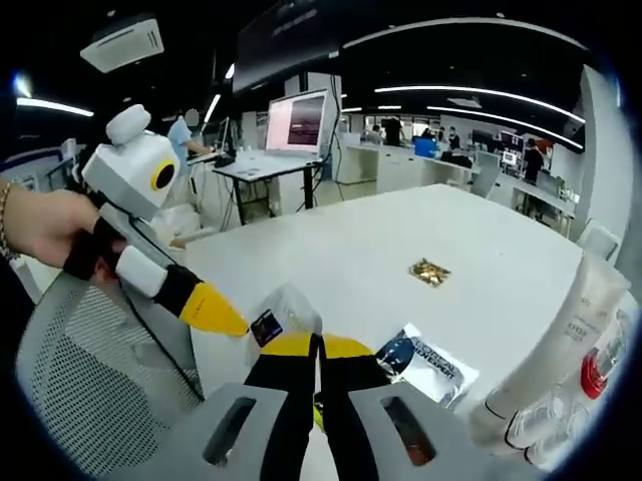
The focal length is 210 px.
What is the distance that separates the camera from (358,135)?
133.44 inches

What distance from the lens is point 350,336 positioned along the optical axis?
0.238 metres

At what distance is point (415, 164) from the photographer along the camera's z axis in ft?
7.542

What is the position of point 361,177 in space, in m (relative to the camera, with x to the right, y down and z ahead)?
(0.800, -1.165, 3.731)

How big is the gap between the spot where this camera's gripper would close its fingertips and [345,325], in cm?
13.8

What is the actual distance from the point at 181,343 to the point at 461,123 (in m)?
6.098

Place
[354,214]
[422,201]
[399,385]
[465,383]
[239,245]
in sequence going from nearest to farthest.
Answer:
[399,385], [465,383], [239,245], [354,214], [422,201]

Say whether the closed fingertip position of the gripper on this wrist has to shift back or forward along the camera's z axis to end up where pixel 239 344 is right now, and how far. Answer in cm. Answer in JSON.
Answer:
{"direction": "forward", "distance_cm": 9.7}

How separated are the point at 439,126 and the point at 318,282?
5.760m

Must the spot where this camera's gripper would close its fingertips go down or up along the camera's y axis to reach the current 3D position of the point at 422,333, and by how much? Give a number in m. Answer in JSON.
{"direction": "down", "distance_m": 0.062}

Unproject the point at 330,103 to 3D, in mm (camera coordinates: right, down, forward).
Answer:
(39, -430, 563)

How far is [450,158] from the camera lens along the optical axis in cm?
207.8

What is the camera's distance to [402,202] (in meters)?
0.672

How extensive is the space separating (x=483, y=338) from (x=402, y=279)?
16.8 centimetres

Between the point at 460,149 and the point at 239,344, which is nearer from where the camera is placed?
the point at 239,344

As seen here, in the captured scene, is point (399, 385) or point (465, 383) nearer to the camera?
point (399, 385)

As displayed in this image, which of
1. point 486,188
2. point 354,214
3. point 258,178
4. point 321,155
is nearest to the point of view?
point 258,178

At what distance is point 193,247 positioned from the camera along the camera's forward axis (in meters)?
0.440

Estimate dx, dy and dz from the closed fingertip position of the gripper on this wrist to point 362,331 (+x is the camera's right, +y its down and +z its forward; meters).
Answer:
(0.044, 0.056, 0.115)

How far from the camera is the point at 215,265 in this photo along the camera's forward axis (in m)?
0.377

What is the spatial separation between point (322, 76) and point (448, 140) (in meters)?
3.316

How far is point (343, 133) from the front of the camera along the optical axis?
340.7cm

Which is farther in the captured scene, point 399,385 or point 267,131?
point 267,131

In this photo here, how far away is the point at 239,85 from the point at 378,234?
2.738 ft

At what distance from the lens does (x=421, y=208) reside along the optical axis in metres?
0.624

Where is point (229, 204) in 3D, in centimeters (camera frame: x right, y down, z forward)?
(-73.2, -30.0, 163.0)

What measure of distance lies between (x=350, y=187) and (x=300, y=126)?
9.972 feet
